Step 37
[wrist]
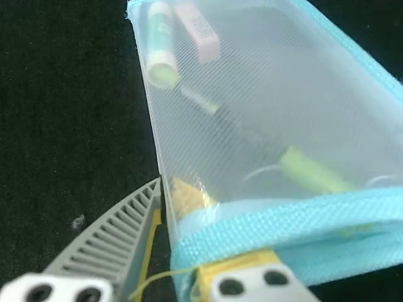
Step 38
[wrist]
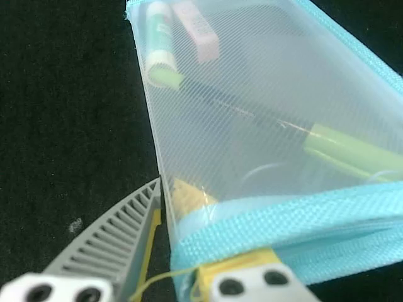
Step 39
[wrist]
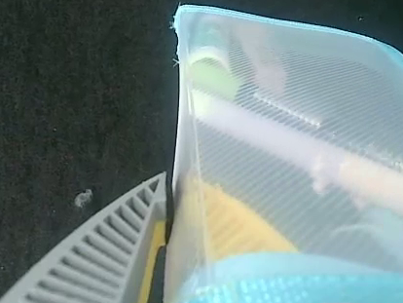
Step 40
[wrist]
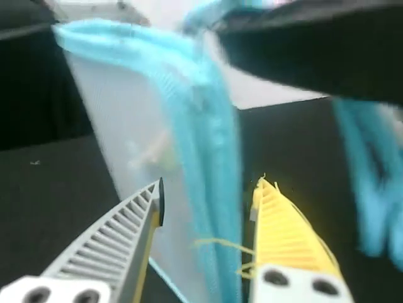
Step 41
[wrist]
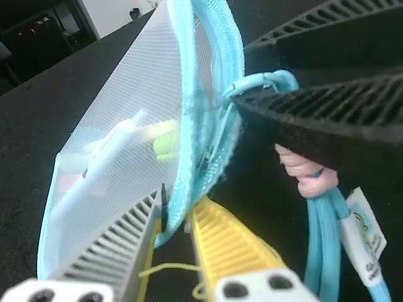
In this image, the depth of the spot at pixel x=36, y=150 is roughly 39.2 cm.
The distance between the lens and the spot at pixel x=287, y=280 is 6.8 cm.
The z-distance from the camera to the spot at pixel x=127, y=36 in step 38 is 29.2 cm.
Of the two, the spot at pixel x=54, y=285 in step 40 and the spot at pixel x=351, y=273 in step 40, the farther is the spot at pixel x=351, y=273 in step 40.
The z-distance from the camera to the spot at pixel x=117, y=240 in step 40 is 9.6 cm.
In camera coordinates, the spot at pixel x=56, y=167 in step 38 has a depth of 27.5 cm.
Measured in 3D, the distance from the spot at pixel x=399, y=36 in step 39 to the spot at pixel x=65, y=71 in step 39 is 22.5 cm.
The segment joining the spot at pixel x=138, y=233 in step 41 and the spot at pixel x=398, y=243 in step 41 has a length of 21.1 cm.
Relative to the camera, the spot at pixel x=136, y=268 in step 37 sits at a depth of 8.7 cm.
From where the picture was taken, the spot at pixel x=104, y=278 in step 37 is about 7.7 cm away.
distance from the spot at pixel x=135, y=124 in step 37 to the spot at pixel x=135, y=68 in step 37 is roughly 5.8 cm
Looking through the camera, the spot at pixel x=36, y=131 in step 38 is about 27.8 cm away.
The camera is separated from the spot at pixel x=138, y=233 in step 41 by 8.8 cm.
